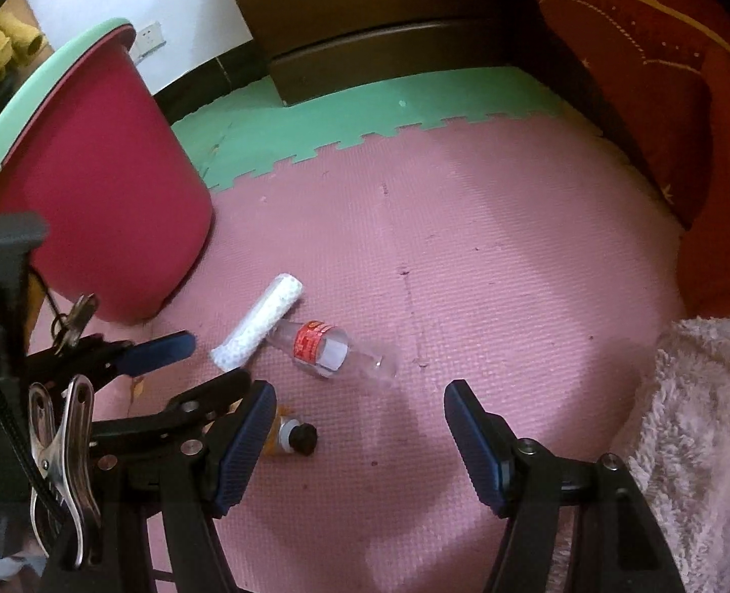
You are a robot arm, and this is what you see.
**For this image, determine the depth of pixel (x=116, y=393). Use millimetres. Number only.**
239

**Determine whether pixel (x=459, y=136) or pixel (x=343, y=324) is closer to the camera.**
pixel (x=343, y=324)

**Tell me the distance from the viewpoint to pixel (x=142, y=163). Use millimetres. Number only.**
190

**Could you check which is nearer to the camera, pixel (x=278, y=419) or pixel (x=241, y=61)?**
pixel (x=278, y=419)

